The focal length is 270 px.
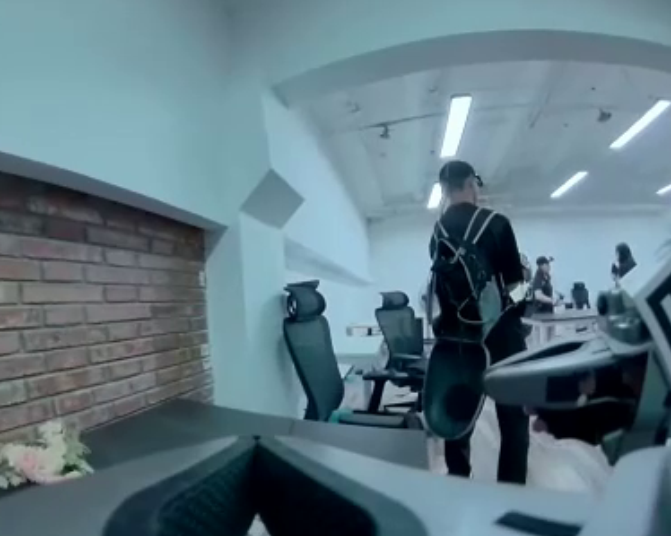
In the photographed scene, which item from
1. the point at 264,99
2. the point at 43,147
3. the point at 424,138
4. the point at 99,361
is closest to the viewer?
the point at 43,147

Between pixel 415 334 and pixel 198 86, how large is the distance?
7.993ft

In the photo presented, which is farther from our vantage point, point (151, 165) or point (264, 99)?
point (264, 99)

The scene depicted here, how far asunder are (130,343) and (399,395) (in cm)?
228.9

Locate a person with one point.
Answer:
[467,314]

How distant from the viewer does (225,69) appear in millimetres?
1172

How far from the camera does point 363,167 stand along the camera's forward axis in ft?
13.440

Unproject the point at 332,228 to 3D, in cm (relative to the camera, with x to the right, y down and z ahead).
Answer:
(-2.1, -39.6, 275.7)

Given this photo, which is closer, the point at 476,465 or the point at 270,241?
the point at 270,241

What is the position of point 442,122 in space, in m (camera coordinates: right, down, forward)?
(1.364, -1.780, 3.259)

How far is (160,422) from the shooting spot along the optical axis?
22.20 inches

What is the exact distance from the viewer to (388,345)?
90.10 inches

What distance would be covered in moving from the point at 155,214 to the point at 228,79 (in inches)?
31.16

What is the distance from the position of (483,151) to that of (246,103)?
401.6cm

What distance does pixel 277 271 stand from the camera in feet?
4.270

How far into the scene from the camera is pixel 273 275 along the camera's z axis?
1.249m

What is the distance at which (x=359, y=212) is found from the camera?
4.696 m

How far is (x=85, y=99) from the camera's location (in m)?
0.452
